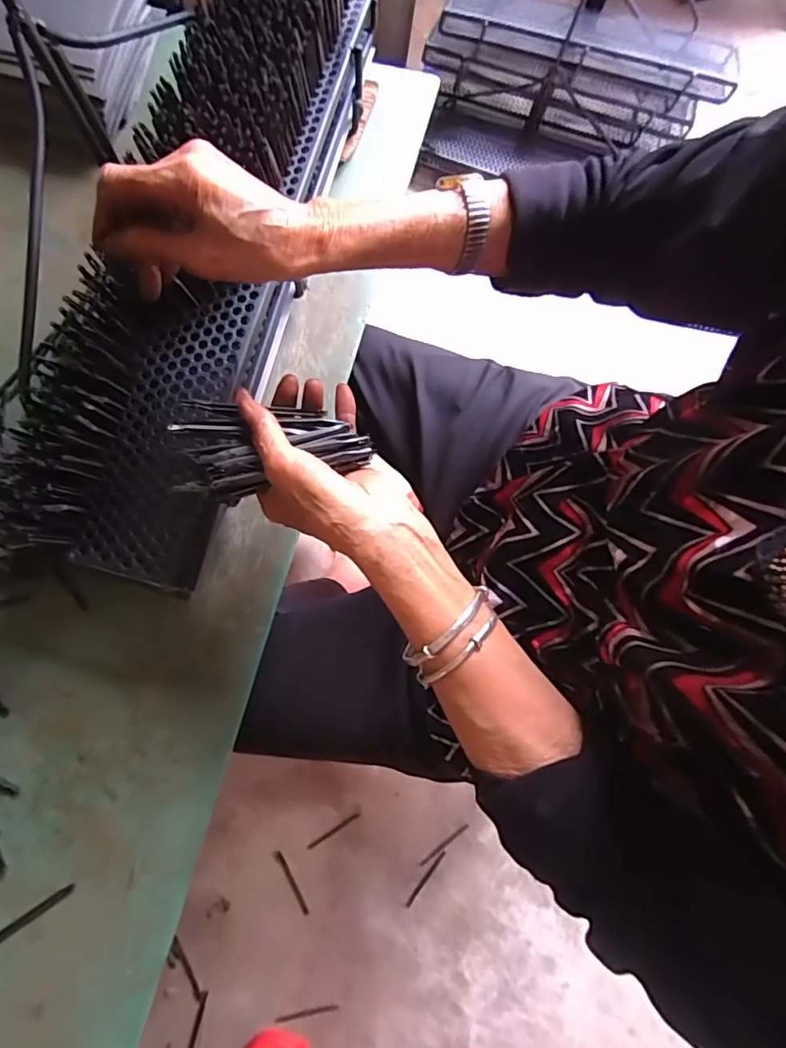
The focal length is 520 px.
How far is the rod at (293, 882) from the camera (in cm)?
87.7
